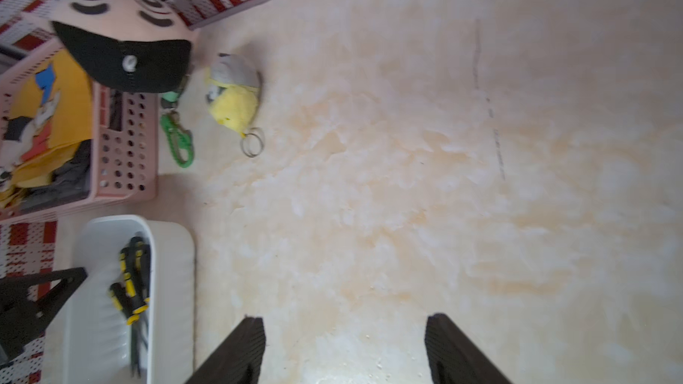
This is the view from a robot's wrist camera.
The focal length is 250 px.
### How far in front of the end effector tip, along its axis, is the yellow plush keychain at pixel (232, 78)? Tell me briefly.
Around 24.8 centimeters to go.

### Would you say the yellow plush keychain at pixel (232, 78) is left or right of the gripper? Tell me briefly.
Left, no doubt.

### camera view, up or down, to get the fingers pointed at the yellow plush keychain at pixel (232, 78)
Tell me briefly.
Up.

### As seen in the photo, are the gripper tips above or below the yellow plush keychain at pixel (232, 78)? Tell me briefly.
The gripper tips appear below the yellow plush keychain at pixel (232, 78) in the photo.

